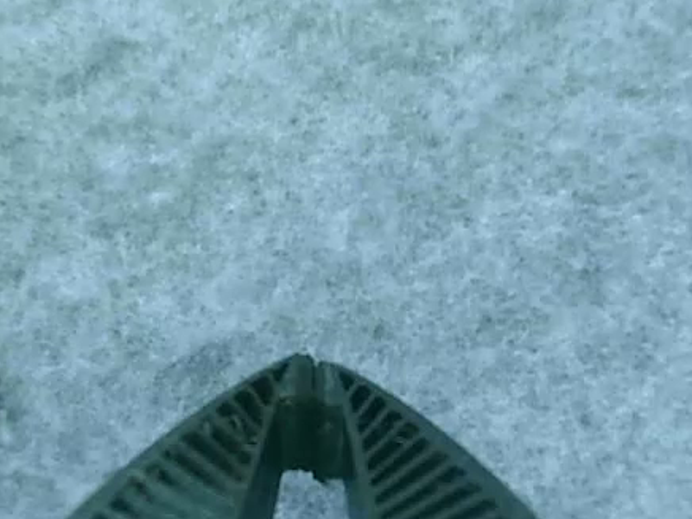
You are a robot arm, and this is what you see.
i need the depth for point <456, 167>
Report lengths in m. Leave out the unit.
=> 0.142
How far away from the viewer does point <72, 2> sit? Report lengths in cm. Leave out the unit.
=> 15.9
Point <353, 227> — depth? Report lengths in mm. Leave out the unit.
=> 143
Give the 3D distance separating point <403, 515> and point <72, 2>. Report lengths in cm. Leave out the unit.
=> 13.1
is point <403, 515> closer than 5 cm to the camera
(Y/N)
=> N
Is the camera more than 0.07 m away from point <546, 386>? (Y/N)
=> Y
